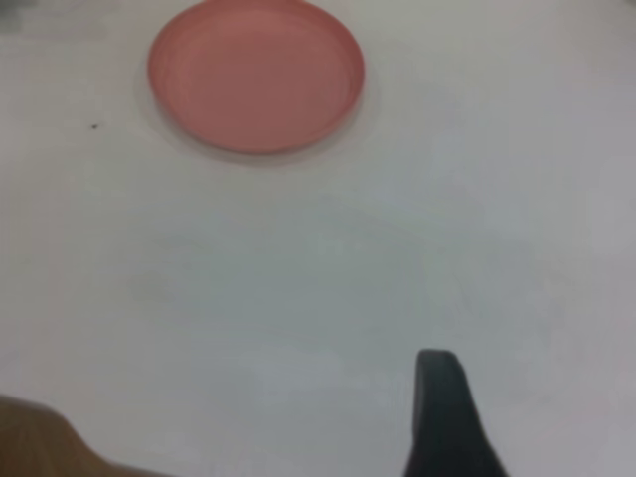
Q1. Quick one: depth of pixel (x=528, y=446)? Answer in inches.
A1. Around 16.8in

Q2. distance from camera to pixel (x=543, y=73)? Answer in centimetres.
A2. Around 62.0cm

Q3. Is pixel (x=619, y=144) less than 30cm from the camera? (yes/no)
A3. No

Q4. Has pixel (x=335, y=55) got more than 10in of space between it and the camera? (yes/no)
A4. Yes

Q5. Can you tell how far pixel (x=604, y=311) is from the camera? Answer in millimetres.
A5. Around 484mm

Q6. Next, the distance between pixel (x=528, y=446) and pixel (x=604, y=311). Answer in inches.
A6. Around 5.2in

